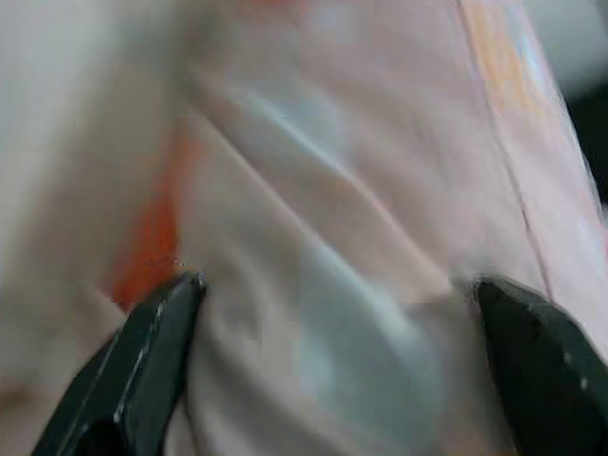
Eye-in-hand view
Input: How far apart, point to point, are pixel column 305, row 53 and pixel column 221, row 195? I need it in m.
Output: 0.053 m
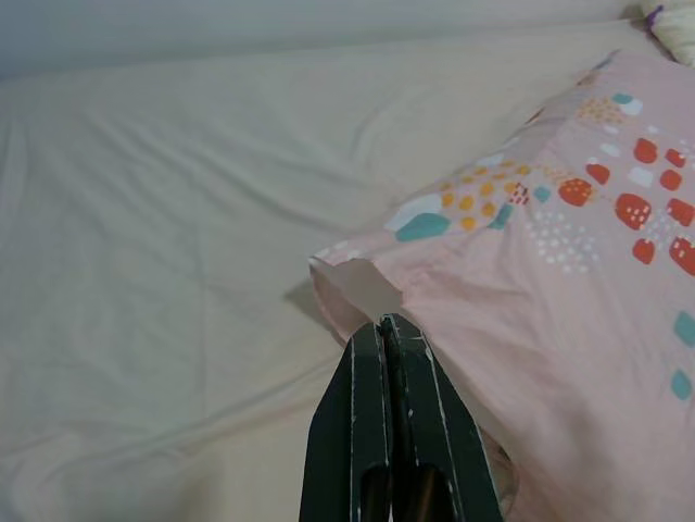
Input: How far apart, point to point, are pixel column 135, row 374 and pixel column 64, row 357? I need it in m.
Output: 0.083 m
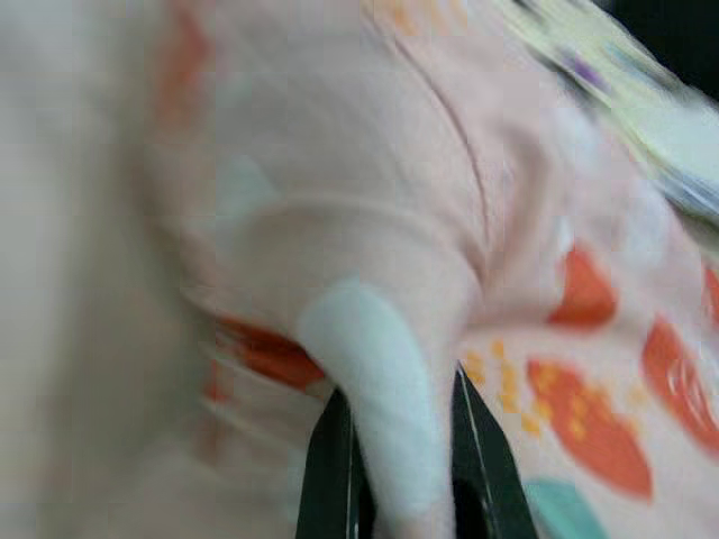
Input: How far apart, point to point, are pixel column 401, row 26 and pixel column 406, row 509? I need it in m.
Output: 0.110 m
